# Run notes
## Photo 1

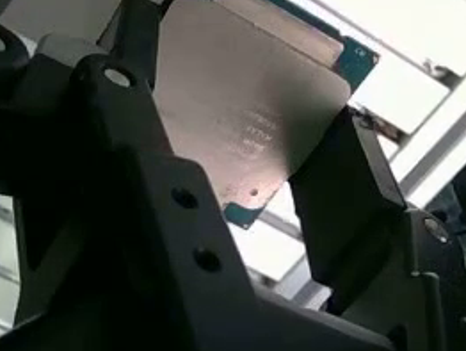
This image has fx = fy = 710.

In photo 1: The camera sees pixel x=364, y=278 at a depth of 0.12m.
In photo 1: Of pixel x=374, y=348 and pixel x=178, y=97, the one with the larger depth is pixel x=178, y=97.
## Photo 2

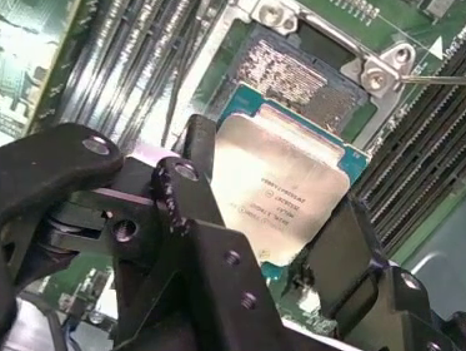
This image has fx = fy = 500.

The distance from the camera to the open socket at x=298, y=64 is 0.19m.
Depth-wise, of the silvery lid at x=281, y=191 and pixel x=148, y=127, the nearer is the silvery lid at x=281, y=191.
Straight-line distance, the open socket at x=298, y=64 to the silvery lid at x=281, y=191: 0.07m.
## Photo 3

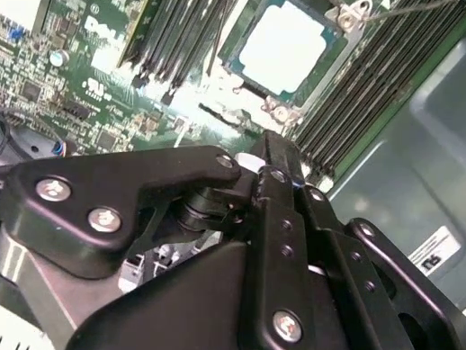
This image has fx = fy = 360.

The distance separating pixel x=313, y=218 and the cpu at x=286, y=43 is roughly 0.14m.
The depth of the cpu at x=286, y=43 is 0.22m.
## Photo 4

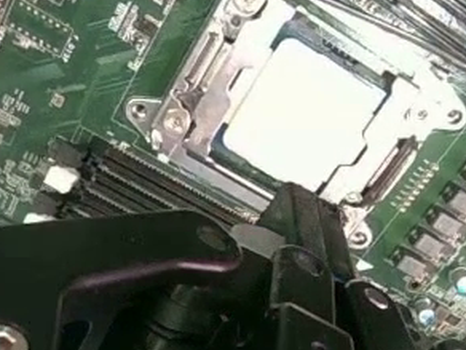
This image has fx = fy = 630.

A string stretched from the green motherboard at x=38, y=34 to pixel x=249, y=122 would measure 0.08m.
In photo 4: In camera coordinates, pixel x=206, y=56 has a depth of 0.21m.
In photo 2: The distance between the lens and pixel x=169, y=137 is 0.21m.
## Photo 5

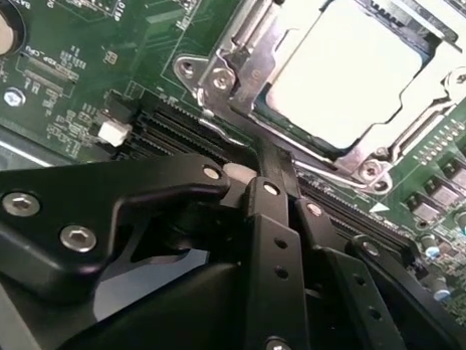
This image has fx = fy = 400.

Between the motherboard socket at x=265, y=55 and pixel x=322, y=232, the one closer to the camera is pixel x=322, y=232.
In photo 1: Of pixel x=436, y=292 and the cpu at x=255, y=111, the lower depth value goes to pixel x=436, y=292.
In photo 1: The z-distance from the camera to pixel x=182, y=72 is 0.14m.
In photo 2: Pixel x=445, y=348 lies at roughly 0.09m from the camera.
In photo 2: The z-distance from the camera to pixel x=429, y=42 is 0.19m.
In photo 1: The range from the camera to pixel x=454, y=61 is 0.35m.
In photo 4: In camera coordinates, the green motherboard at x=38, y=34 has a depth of 0.22m.
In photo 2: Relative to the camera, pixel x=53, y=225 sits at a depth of 0.10m.
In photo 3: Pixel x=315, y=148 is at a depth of 0.26m.
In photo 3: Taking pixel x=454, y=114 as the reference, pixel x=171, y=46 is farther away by 0.03m.
